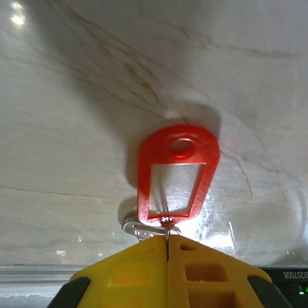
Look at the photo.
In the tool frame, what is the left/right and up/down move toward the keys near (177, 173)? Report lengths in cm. Right 0.3 cm / up 3.4 cm
